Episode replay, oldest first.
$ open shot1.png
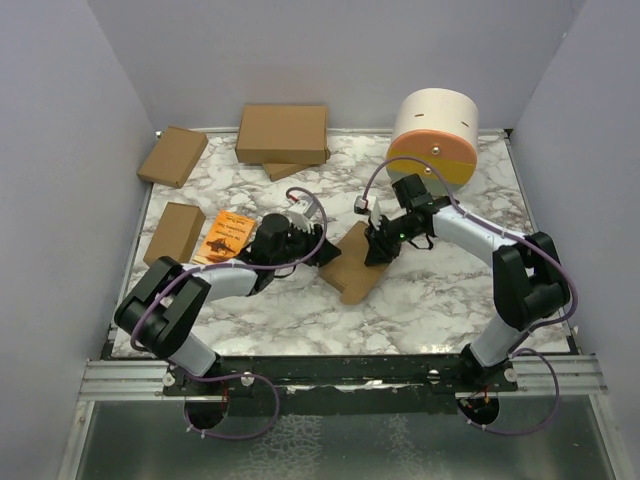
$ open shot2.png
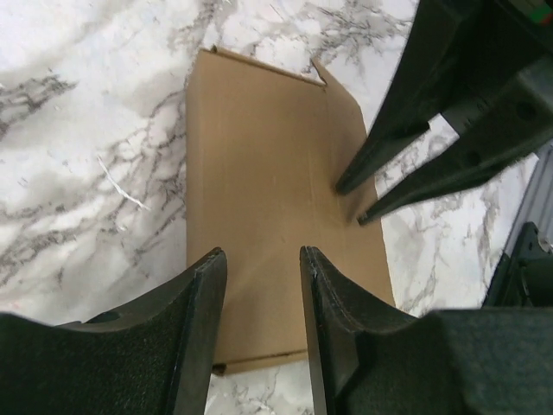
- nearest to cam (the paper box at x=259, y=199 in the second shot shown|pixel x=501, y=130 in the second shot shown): pixel x=501, y=130 in the second shot shown
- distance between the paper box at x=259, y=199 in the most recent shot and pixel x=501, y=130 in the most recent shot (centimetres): 11.7
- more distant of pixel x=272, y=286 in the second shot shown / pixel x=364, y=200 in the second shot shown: pixel x=364, y=200 in the second shot shown
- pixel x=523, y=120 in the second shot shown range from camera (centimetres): 11.8
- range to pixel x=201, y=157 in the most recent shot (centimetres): 17.9
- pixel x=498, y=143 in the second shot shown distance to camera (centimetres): 13.1
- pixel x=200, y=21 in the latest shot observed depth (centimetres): 26.4
